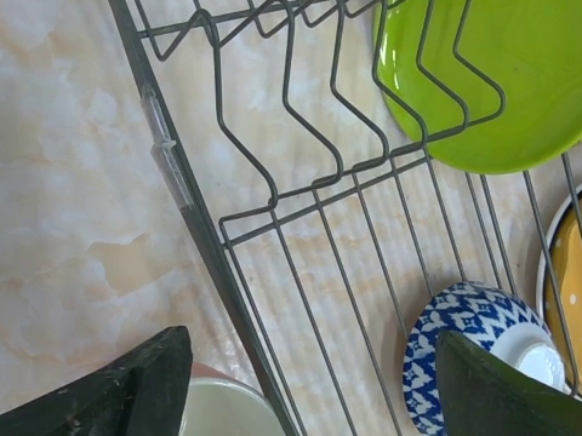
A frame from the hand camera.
Prompt: Using the green plate located at (548, 36) as the origin, is the blue-white patterned bowl located at (473, 309) up or down along the image's vertical axis?
Response: down

Prompt: Are my jaws positioned on the right of the blue-white patterned bowl located at (473, 309)? Answer yes or no.
Response: no

Prompt: Does the green plate located at (548, 36) have to be shifted right or left in the frame to come in line with the gripper?
Response: left

